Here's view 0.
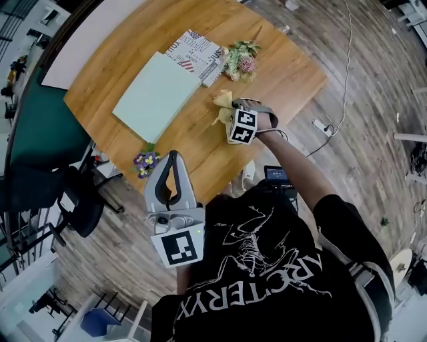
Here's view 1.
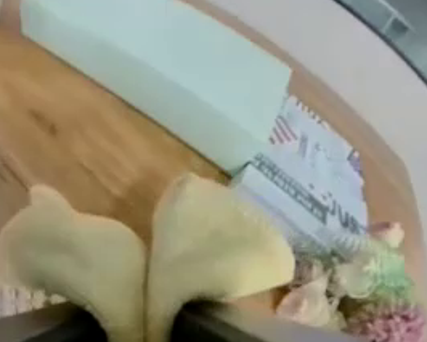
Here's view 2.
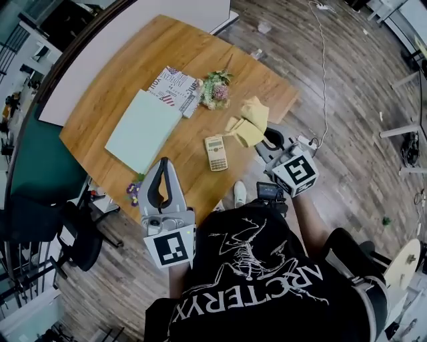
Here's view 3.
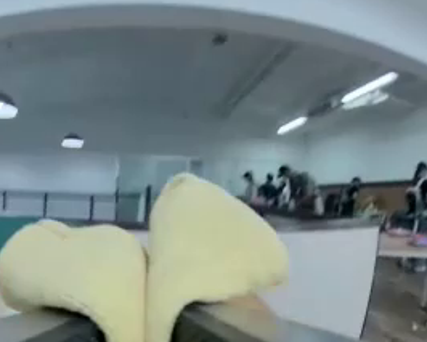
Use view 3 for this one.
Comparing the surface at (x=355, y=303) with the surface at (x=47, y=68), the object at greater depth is the surface at (x=47, y=68).
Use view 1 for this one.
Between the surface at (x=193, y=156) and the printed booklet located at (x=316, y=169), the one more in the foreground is the surface at (x=193, y=156).
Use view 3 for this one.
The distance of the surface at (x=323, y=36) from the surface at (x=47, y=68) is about 441.3 centimetres.
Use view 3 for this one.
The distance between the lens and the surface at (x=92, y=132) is 586.3 centimetres.
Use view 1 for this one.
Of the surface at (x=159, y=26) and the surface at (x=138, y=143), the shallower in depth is the surface at (x=138, y=143).
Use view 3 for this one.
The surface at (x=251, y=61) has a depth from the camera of 457.9 centimetres.
